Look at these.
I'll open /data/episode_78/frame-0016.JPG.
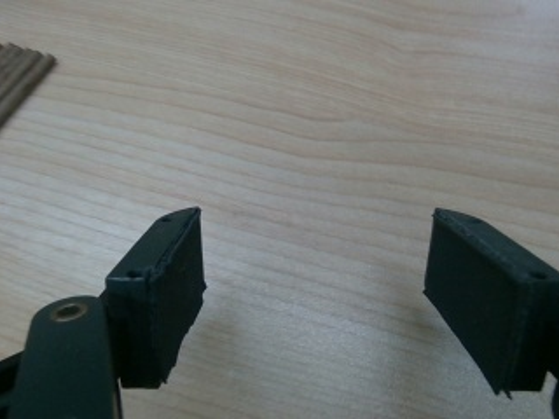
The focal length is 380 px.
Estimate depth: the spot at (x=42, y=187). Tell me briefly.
13.9 cm, roughly.
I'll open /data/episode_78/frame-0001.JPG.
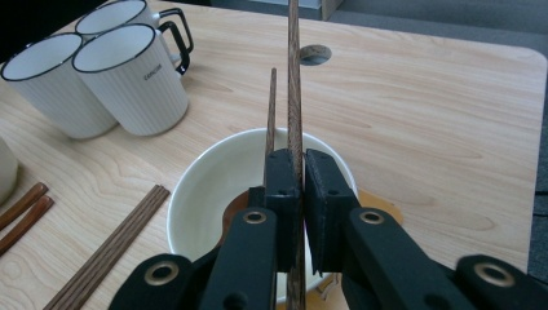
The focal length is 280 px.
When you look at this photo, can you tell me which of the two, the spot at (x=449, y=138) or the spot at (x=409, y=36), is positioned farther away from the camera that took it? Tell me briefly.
Probably the spot at (x=409, y=36).
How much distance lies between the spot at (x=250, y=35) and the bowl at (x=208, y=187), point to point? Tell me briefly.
30.9 cm
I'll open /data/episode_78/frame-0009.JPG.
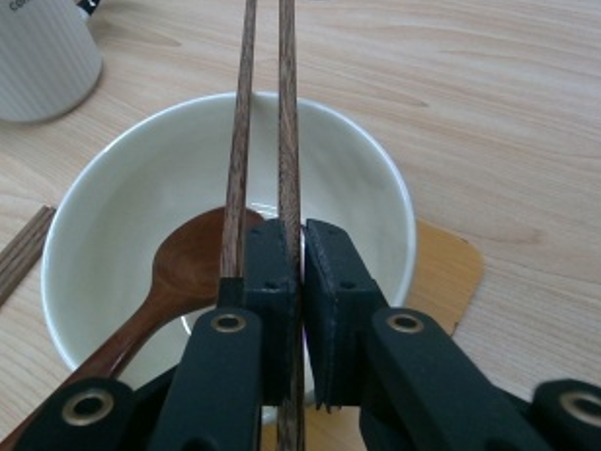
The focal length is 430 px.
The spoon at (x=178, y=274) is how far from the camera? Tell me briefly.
Estimated at 15.0 cm.
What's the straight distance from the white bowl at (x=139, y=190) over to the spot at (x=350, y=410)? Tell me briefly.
Around 12.1 cm.
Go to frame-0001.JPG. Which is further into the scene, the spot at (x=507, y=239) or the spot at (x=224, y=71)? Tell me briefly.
The spot at (x=224, y=71) is deeper.
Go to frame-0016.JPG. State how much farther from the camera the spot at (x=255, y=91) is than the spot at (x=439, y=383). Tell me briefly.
5.6 cm.
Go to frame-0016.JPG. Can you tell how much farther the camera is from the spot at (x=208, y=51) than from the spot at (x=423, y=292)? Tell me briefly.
5.8 cm, approximately.
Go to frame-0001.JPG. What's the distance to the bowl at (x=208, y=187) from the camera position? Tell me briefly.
The bowl at (x=208, y=187) sits about 21.3 cm away.
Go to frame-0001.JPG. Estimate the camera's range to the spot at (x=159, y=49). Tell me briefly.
Approximately 28.6 cm.
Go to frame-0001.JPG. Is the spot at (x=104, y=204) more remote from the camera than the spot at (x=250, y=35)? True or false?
False
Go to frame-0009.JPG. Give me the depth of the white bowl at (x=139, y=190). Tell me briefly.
About 16.9 cm from the camera.
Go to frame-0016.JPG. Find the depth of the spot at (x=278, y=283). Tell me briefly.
Approximately 11.8 cm.
